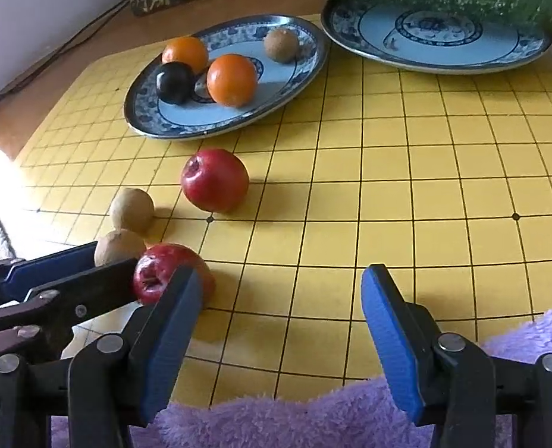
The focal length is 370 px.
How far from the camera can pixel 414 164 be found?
164mm

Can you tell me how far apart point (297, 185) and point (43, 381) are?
5.45 inches

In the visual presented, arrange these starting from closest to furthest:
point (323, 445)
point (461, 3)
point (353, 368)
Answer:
1. point (323, 445)
2. point (353, 368)
3. point (461, 3)

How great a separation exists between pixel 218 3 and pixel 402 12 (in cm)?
22.9

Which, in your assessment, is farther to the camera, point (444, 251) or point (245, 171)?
point (245, 171)

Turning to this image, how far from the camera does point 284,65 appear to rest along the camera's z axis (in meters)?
0.232

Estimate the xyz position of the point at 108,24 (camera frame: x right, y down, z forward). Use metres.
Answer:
(-0.254, -0.289, 0.444)

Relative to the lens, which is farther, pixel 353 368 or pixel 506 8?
pixel 506 8

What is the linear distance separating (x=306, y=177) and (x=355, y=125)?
4.3cm

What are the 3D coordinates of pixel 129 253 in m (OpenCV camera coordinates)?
(-0.065, 0.014, 0.153)

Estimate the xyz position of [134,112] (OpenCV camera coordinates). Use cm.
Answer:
(-9.8, -7.5, 23.1)

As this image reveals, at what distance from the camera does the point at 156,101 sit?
9.65 inches

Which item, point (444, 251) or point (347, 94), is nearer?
point (444, 251)

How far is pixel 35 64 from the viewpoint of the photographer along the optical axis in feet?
1.493

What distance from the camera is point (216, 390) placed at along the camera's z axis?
128 millimetres

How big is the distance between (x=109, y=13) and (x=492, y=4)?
53.2cm

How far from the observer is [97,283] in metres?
0.127

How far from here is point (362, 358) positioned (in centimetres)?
12.3

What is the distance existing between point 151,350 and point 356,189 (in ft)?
0.386

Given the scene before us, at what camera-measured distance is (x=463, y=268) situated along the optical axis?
0.130m

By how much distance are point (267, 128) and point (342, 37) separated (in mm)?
86

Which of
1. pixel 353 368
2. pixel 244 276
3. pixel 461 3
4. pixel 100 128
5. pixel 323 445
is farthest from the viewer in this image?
pixel 100 128

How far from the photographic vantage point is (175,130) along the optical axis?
0.704 feet
